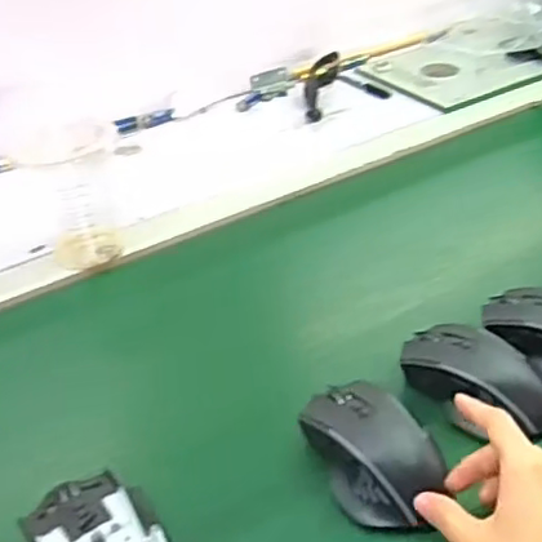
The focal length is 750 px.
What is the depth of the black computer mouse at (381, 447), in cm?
49.1
